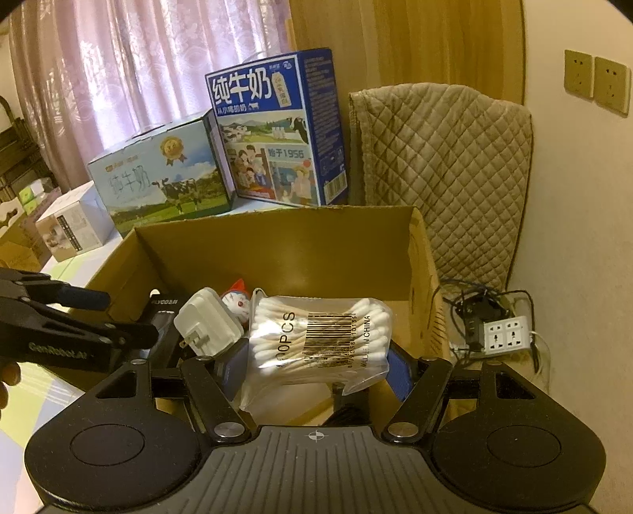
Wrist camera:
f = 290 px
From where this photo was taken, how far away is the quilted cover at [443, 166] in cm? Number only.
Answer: 53.6
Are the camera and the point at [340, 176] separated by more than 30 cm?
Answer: Yes.
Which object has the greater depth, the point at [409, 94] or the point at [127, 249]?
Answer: point at [409, 94]
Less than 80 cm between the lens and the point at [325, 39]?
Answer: Yes.
